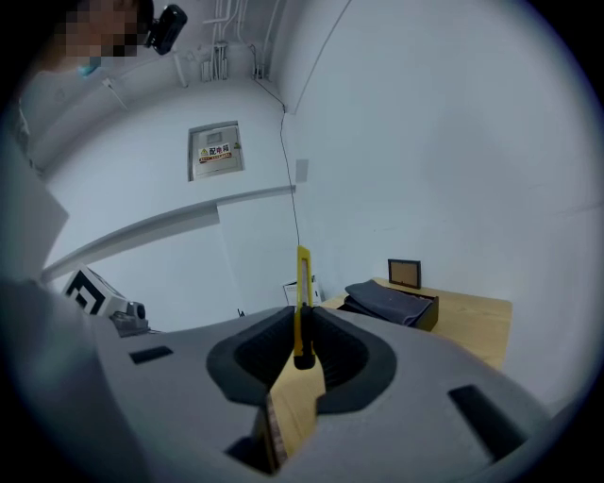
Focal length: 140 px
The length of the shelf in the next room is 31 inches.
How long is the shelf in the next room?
The shelf in the next room is 31 inches long.
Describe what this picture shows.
A fisheye view from a gripper holding a slim yellow tool upright, with a wooden table, a dark cloth on a box, and white walls behind it.
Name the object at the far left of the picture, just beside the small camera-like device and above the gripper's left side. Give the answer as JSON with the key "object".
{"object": "white cube with a black square marker pattern"}
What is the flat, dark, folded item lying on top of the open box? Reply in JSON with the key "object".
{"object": "folded dark cloth"}
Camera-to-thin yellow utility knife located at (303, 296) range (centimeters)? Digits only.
11.5
